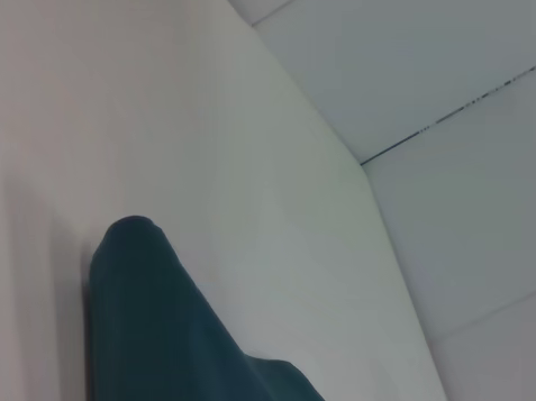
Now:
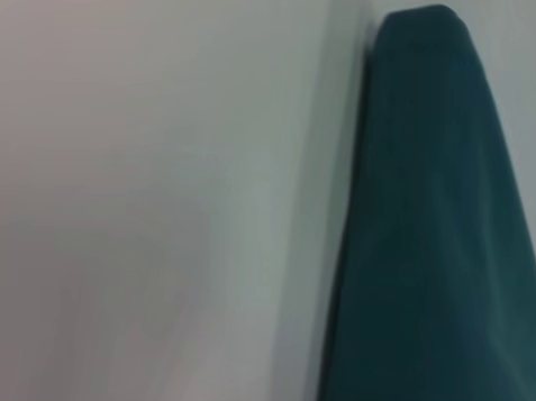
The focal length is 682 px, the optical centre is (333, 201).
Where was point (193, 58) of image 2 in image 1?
out of view
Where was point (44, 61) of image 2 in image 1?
out of view
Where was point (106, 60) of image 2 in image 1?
out of view
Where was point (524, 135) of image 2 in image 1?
[321, 251]
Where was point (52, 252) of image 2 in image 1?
out of view
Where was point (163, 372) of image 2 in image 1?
out of view
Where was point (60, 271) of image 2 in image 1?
out of view
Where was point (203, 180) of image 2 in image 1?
out of view
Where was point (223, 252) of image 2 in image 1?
out of view
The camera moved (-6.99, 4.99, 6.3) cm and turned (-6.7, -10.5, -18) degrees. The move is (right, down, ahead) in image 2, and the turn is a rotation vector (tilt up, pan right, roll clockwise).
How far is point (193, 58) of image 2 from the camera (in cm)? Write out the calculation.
Same point in image 1: out of view, so can't triangulate
Depth by eye ≈ 18.6 cm
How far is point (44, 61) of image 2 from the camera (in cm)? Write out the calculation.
Same point in image 1: out of view, so can't triangulate
Depth by eye ≈ 14.0 cm
